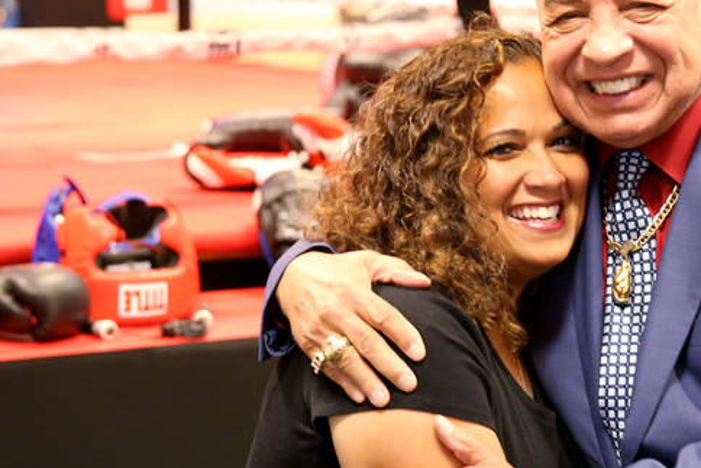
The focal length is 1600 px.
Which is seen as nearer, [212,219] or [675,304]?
[675,304]

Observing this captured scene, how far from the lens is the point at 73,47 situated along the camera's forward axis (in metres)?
3.06

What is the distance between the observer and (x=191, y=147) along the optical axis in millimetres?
3425

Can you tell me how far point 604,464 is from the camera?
151 cm

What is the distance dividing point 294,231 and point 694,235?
4.26ft

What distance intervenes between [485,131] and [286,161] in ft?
6.04

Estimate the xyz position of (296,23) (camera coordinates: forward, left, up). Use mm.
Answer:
(9236, 314, 1210)

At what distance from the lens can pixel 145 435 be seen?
239cm

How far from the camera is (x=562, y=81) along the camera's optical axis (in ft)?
5.00

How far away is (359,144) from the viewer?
1.60 meters

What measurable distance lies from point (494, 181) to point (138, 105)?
390 cm

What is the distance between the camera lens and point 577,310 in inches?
60.8

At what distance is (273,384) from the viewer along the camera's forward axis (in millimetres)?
1529

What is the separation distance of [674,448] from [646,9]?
40cm

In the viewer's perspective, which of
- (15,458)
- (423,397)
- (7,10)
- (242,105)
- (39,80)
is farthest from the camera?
(7,10)

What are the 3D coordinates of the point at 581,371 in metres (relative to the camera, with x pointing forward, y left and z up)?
(1.52, -0.22, -0.13)

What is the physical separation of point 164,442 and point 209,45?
1.07 metres

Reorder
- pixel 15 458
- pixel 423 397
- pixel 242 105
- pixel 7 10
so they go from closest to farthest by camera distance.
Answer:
1. pixel 423 397
2. pixel 15 458
3. pixel 242 105
4. pixel 7 10

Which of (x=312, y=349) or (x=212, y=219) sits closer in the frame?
(x=312, y=349)

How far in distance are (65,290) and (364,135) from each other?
0.86 metres

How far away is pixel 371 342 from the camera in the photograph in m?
1.35

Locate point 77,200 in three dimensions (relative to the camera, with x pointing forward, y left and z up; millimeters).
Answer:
(2623, 451, 55)

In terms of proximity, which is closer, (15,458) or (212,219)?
(15,458)
